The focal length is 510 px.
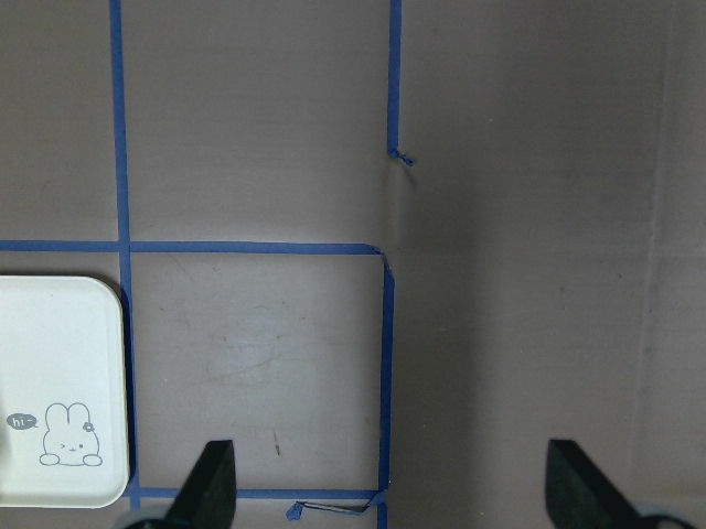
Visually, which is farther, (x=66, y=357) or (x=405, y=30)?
(x=66, y=357)

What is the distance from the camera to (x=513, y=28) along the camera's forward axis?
1.445 ft

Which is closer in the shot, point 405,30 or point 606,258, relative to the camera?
point 405,30

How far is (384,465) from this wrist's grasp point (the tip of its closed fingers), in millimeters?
358

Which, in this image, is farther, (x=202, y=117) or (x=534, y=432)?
(x=534, y=432)

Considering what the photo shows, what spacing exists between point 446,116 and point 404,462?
325 millimetres

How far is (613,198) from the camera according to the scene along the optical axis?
18.15 inches

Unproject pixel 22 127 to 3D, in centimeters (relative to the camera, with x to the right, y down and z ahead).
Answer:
(-29.2, -12.3, 44.7)

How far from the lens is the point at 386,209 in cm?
46.0

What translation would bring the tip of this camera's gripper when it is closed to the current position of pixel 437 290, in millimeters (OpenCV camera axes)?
(63, -36, 310)

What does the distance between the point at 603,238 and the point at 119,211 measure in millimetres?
438

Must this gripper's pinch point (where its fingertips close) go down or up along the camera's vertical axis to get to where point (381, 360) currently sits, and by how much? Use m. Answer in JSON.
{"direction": "down", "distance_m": 0.031}

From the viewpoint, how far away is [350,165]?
0.455m

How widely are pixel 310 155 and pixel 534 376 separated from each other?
0.291 metres

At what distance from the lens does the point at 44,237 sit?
0.460 m

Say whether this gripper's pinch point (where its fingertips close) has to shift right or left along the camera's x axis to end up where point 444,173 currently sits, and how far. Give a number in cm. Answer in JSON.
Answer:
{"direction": "right", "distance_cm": 6.6}

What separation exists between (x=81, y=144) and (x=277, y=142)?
173 millimetres

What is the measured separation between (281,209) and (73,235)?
0.189m

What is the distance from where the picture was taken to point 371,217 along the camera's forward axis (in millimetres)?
461

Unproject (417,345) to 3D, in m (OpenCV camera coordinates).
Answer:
(0.058, 0.073, 0.477)

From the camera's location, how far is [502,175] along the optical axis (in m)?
0.457

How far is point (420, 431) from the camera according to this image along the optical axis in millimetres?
488

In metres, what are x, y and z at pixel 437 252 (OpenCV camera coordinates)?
(0.074, -0.013, 0.465)

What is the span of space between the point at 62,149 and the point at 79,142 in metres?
0.017

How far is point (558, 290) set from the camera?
471 mm
